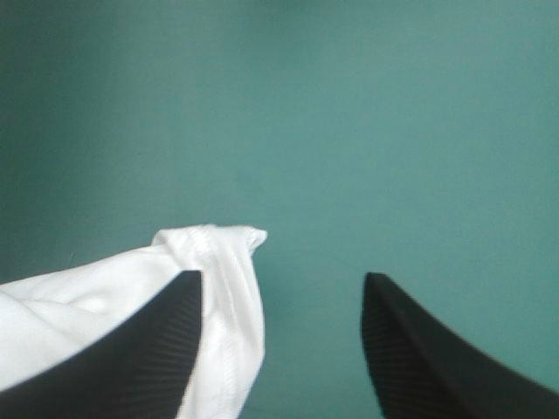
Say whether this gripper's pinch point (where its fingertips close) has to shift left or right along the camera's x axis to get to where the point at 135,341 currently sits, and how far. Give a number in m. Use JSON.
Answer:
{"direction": "left", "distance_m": 0.028}

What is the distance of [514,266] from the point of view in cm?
26.4

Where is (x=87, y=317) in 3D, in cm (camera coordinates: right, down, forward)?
(-8.5, 5.7, 19.3)

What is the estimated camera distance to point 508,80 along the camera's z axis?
28.2 cm

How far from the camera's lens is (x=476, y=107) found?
27.5cm

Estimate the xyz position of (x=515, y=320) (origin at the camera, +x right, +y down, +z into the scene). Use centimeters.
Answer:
(14.1, 7.8, 25.9)

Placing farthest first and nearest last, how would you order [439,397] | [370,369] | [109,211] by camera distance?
[109,211] > [370,369] > [439,397]

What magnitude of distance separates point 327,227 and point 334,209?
0.012 metres

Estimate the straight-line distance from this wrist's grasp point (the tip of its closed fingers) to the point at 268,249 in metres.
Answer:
0.118

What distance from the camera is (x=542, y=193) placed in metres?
0.275

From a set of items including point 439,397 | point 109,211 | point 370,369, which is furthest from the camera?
point 109,211

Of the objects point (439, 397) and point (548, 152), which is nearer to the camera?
point (439, 397)

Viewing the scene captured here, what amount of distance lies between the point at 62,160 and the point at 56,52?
0.059m

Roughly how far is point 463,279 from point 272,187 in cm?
12.6

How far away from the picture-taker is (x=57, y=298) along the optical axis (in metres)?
0.197

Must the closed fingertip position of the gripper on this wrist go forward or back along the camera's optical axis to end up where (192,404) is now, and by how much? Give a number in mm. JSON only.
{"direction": "forward", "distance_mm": 85}

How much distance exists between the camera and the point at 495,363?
78 mm

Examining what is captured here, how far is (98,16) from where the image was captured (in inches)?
9.52

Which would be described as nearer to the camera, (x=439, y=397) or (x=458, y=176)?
(x=439, y=397)

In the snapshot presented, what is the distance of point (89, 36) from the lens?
240 mm

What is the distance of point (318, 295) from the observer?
24.1cm

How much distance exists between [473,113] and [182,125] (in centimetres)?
18.0

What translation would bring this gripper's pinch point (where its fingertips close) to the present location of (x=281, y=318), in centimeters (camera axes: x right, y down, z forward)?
(0.0, 3.8, 11.4)

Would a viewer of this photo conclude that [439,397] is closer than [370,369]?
Yes

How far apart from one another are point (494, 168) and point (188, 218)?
0.190 metres

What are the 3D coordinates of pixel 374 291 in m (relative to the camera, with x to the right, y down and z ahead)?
(0.024, 0.025, 0.108)

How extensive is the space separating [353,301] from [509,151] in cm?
13.9
